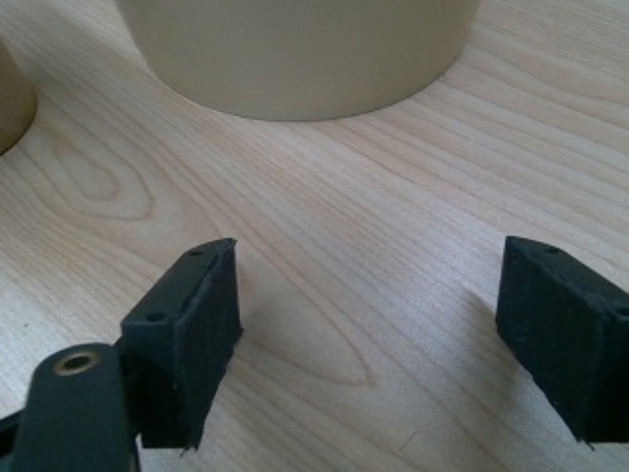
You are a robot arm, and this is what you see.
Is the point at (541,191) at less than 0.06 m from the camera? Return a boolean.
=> false
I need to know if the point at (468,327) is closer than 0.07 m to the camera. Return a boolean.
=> false
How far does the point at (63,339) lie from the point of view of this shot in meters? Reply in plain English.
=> It's about 0.106 m away.
